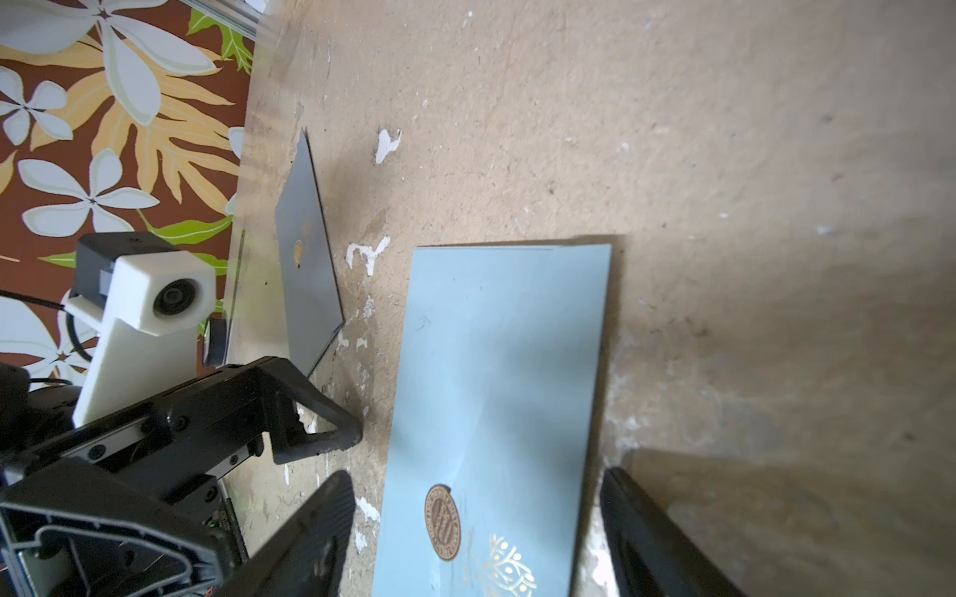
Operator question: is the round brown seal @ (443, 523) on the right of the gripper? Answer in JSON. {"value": false}
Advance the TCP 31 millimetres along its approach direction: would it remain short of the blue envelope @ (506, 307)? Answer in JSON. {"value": true}
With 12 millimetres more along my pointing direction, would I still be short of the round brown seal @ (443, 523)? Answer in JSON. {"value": true}
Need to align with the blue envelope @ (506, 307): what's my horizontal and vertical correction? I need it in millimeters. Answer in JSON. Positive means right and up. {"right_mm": 11, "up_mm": 26}
